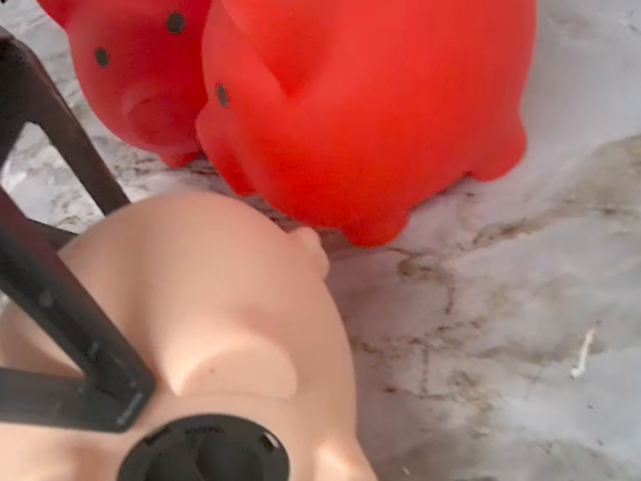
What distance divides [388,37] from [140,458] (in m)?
0.131

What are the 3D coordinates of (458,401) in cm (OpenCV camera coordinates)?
(4.4, 5.0, 20.1)

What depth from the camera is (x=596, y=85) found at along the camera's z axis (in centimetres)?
26.0

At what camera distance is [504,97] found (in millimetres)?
216

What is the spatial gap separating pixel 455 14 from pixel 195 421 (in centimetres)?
13.4

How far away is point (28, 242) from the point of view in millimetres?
107

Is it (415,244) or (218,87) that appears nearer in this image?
(218,87)

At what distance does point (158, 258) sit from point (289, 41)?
7.0cm

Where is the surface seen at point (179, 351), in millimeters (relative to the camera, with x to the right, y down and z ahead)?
(-31, 23, 127)

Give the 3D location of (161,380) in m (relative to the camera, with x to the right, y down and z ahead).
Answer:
(-0.036, 0.029, 0.128)

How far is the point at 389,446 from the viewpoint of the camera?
199 mm

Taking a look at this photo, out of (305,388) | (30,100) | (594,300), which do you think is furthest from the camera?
(594,300)

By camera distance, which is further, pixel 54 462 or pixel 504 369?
pixel 504 369

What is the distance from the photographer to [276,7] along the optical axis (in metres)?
0.176

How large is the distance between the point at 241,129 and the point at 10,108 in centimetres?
7.5

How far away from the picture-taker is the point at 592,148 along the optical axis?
0.243 metres

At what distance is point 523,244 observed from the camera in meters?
0.229

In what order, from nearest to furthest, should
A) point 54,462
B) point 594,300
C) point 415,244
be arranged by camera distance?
point 54,462 < point 594,300 < point 415,244

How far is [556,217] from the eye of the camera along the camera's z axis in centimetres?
23.1

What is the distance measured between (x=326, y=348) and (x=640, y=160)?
13.9 cm

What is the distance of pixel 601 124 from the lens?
9.80 inches

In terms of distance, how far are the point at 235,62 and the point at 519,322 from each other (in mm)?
122

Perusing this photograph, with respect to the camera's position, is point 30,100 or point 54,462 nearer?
point 54,462
